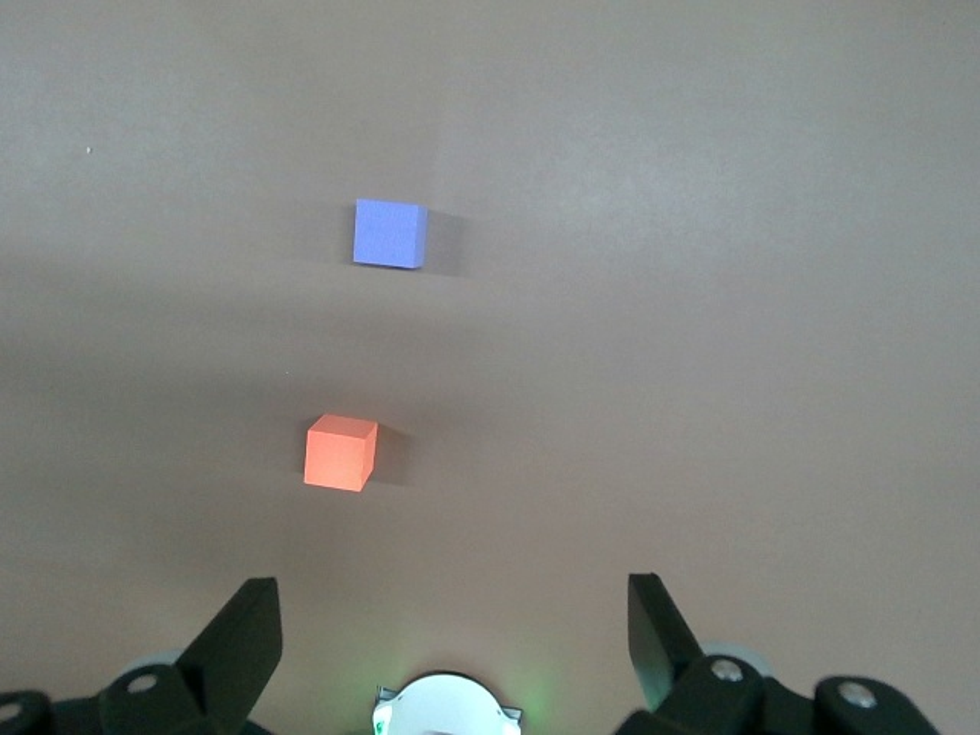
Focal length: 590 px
<question>In the image, to move the blue block located at column 389, row 228 to the orange block located at column 342, row 443, is the direction down or up?</question>
<answer>down</answer>
<question>Robot gripper fingers open to 3 cm: is the blue block located at column 389, row 228 narrow enough to fit between them?</question>
<answer>No</answer>
